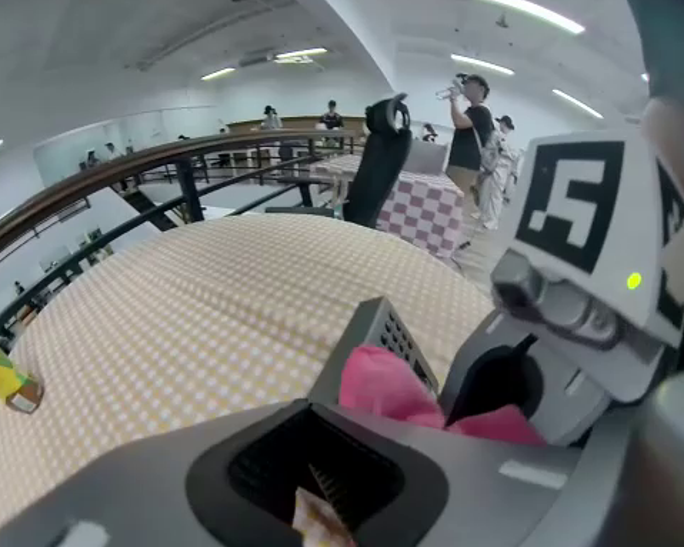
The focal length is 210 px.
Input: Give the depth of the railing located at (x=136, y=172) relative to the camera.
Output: That's 0.56 metres.
